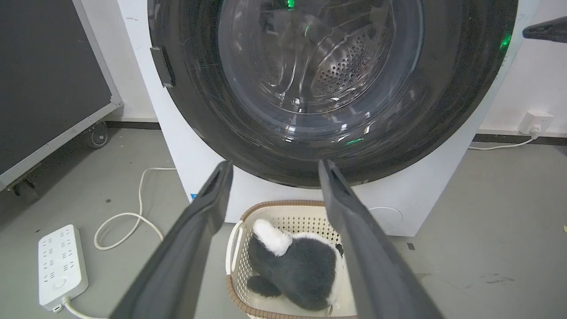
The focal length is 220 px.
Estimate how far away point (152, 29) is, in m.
0.304
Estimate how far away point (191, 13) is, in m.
0.303
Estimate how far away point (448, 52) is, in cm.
27.2
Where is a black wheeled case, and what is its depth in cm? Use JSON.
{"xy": [44, 80], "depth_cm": 73.0}
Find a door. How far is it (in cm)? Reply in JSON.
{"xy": [200, 110], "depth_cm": 37.4}
